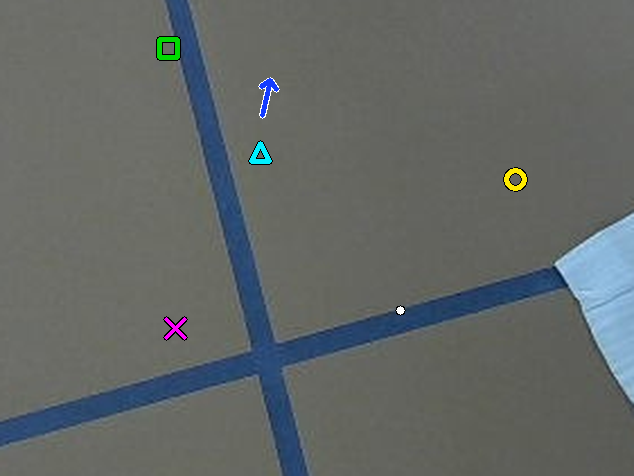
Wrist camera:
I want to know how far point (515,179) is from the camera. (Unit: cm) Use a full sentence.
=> Measured from the camera, point (515,179) is 44.8 centimeters away.
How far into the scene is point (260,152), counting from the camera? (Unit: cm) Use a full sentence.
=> From where the picture was taken, point (260,152) is about 46.1 centimeters away.
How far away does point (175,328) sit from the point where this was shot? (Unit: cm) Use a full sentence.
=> Looking through the camera, point (175,328) is about 44.6 centimeters away.
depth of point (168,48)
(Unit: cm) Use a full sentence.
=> Seen from the camera, point (168,48) lies at a depth of 47.6 centimeters.
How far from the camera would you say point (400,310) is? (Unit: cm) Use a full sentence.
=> The estimated depth of point (400,310) from the camera is 44.0 centimeters.
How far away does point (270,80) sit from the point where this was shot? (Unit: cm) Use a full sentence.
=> In this image, the depth of point (270,80) is roughly 46.9 centimeters.
